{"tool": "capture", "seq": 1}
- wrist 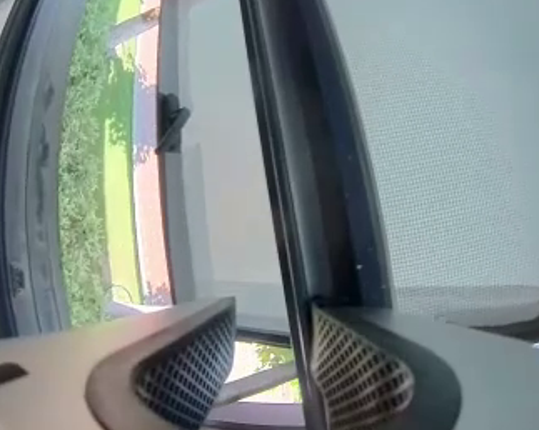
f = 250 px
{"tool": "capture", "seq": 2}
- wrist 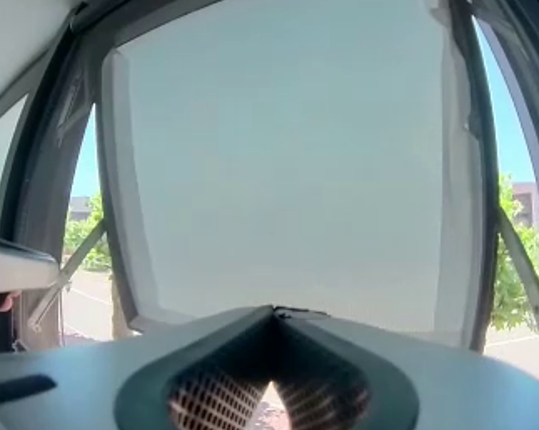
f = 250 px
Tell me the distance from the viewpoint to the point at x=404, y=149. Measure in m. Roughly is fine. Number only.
0.37

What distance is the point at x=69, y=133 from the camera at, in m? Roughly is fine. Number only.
0.48

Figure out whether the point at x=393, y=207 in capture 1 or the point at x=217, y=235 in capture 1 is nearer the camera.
point at x=393, y=207 in capture 1

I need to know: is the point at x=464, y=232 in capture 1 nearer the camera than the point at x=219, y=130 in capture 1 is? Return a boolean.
True

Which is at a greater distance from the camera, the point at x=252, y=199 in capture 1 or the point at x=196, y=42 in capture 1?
point at x=196, y=42 in capture 1

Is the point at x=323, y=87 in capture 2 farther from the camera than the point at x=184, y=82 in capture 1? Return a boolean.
False

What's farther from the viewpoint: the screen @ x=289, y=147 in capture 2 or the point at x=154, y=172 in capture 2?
point at x=154, y=172 in capture 2

